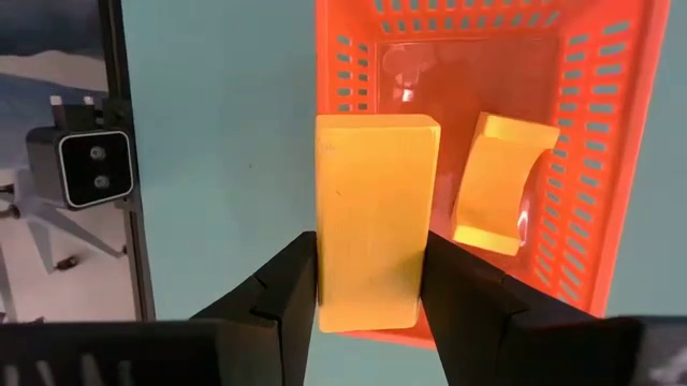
<question>Looking at this photo, what's the depth of the spot at pixel (638, 235)?</question>
<answer>17.1 cm or so.</answer>
<question>Say which is more distant from the camera: the yellow bar at pixel (374, 219) or the orange tray at pixel (601, 161).</question>
<answer>The orange tray is farther.</answer>
<question>The spot at pixel (389, 339) is how far from the camera?</question>
<answer>The depth is 15.8 cm.</answer>
<question>Which is at a greater distance from the camera, the spot at pixel (438, 100) or the spot at pixel (19, 109)?</question>
<answer>Farther: the spot at pixel (19, 109)</answer>
<question>depth from camera for the spot at pixel (429, 175)</question>
<answer>About 8.4 cm from the camera.</answer>
<question>Tell me the distance between the orange tray at pixel (601, 161) and the yellow bar at pixel (374, 219).</question>
<answer>They're about 10.0 cm apart.</answer>
<question>For this photo, is the spot at pixel (605, 242) or the spot at pixel (655, 258) closer to the camera?</question>
<answer>The spot at pixel (605, 242) is in front.</answer>
